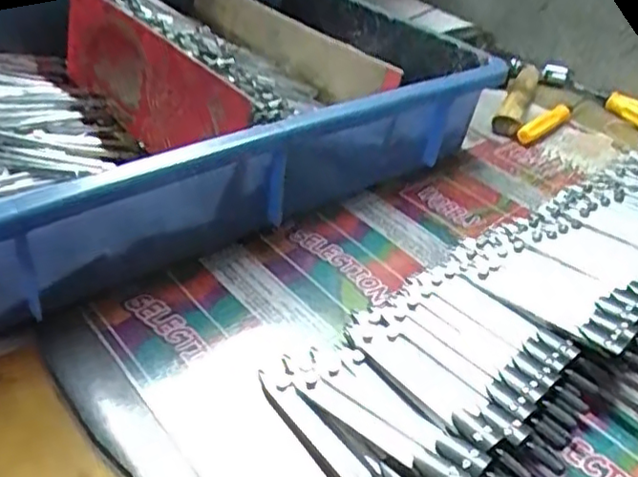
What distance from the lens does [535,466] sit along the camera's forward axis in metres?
0.286

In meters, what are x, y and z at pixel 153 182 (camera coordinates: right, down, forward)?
(-0.082, -0.028, 0.314)

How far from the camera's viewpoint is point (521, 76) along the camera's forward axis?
614 mm

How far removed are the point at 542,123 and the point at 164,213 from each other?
1.142ft

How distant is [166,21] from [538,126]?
12.19 inches

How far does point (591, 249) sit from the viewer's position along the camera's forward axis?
38.8 cm

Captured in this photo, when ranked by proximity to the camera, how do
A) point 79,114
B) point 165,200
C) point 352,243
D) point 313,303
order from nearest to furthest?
point 165,200
point 313,303
point 352,243
point 79,114

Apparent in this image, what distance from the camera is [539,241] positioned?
396mm

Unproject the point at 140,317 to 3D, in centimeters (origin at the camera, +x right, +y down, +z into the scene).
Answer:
(-9.5, 4.2, 33.9)

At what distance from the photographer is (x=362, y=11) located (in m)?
0.549

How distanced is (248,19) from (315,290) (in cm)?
24.3

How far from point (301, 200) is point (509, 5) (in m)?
0.409

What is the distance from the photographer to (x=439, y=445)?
27.3 cm

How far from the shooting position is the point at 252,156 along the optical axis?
352 mm

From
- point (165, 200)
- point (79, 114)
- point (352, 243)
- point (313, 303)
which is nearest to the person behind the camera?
point (165, 200)

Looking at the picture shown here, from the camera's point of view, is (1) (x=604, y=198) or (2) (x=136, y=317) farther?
(1) (x=604, y=198)

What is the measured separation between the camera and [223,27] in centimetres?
50.4

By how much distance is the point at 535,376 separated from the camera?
307mm

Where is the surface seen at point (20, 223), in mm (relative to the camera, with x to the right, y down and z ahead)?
(-128, -6, 273)

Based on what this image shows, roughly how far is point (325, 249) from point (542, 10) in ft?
1.346

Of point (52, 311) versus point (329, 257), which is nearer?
point (52, 311)
